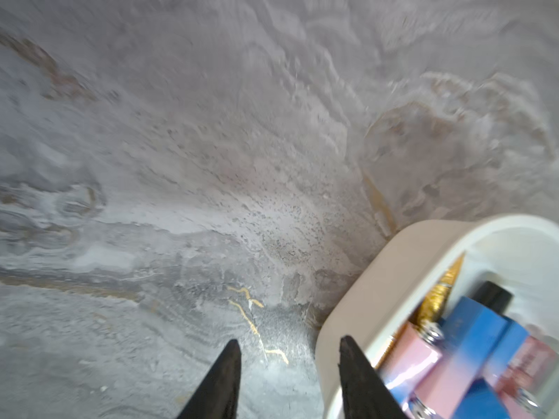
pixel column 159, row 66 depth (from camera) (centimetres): 14.7
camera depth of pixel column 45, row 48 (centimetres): 14.1
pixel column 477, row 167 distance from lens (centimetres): 17.1
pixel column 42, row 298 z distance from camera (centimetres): 15.3
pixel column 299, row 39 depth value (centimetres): 15.2
